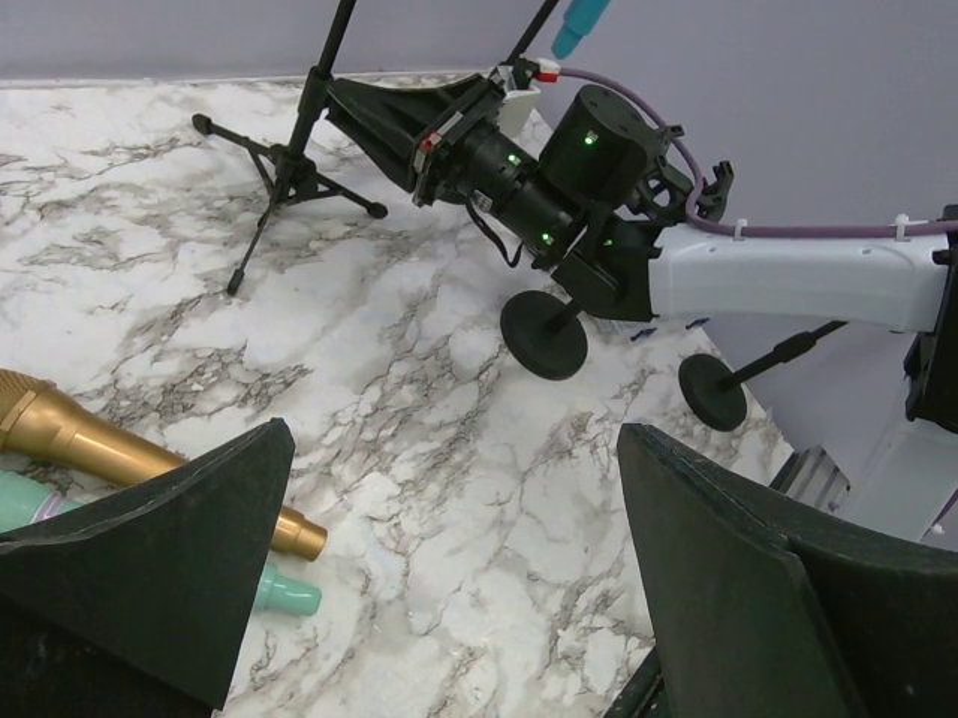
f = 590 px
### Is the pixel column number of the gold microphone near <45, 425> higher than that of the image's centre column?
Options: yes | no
no

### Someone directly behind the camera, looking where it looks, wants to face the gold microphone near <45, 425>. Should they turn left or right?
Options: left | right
left

